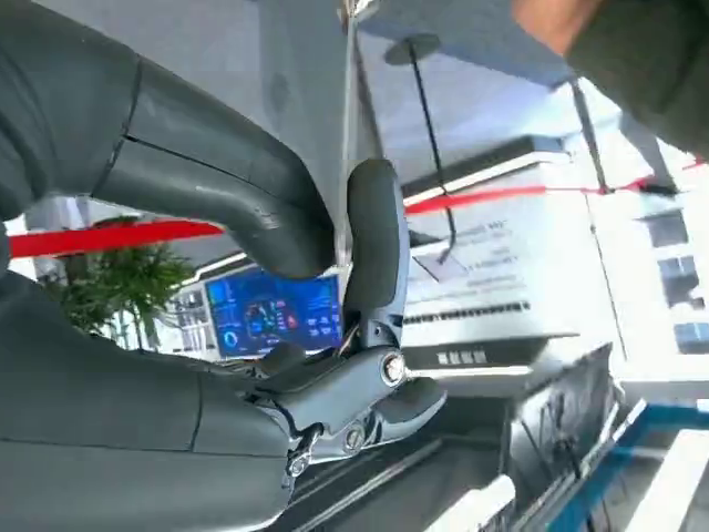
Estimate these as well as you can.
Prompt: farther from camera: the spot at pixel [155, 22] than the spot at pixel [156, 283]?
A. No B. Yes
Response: A. No

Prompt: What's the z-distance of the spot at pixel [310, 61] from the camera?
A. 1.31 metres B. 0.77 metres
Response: A. 1.31 metres

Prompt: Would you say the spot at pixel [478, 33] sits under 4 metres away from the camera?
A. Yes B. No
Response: A. Yes

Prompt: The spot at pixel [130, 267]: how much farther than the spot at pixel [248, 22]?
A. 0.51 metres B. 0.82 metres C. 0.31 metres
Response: B. 0.82 metres

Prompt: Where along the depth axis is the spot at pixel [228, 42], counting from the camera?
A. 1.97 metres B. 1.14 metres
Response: A. 1.97 metres

